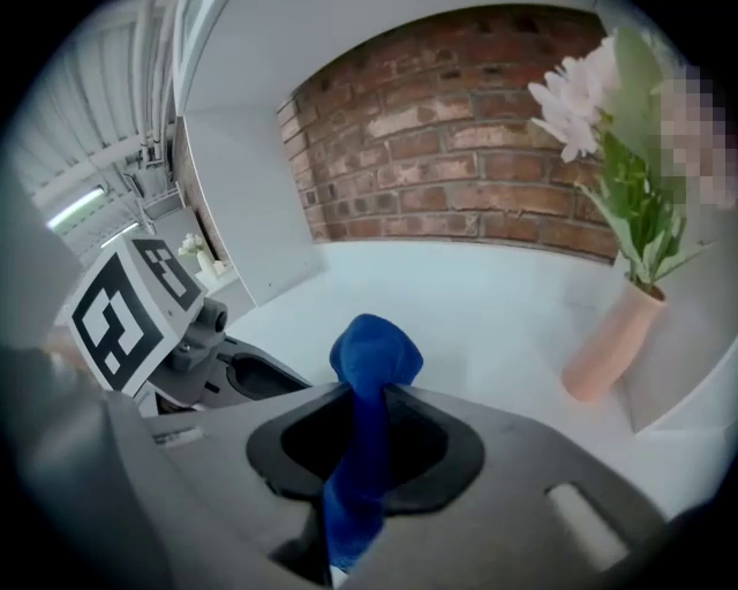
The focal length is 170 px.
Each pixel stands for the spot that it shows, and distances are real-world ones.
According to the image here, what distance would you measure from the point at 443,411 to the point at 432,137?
1.384 feet

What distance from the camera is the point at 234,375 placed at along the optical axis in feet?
0.34

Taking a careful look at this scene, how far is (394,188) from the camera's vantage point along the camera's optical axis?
14.48 inches

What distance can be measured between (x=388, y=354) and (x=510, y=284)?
28.4 cm

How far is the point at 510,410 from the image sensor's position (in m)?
0.12

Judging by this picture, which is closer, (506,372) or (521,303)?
(506,372)

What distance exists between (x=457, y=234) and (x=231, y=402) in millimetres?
435

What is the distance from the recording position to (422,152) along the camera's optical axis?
290 millimetres

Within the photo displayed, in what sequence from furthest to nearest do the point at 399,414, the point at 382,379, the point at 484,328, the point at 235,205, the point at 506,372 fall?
the point at 235,205
the point at 484,328
the point at 506,372
the point at 382,379
the point at 399,414

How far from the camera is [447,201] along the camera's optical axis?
1.052 feet

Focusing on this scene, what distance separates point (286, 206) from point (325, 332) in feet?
1.22

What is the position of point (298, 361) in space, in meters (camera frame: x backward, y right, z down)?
(-0.237, -0.105, 0.099)

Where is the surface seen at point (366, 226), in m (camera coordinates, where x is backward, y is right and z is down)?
(-0.473, -0.008, -0.192)

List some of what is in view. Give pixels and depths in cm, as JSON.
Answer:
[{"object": "blue cloth", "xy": [376, 350], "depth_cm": 11.2}]

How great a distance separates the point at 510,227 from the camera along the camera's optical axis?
0.906ft

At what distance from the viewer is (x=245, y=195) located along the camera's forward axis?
32.9 cm

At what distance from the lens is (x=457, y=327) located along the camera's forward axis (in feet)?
0.76

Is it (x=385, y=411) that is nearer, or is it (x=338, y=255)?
(x=385, y=411)
